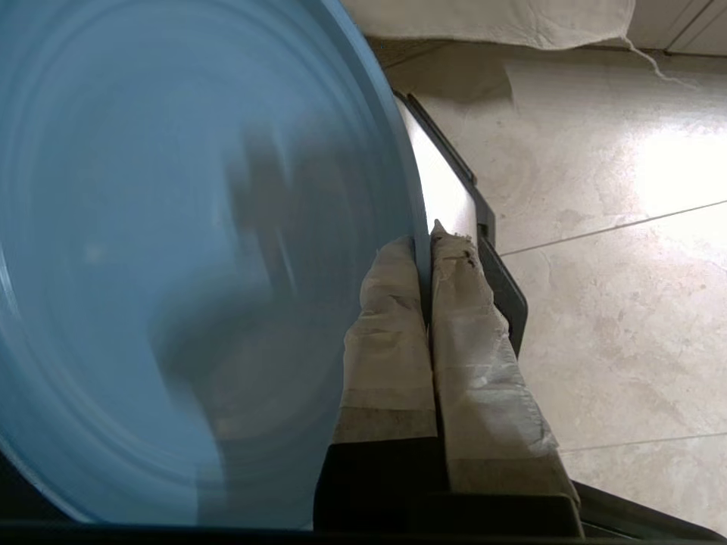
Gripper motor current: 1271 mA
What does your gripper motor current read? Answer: 1271 mA
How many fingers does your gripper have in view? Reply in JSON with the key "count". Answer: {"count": 2}
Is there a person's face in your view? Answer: No, there isn't.
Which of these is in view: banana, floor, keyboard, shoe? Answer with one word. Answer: Floor
How far does the pale tiled floor located at column 691, row 250 lie from the point of view of this shot? Roughly is fine. Answer in a sentence. Answer: The pale tiled floor located at column 691, row 250 lies at roughly 67 cm from the camera.
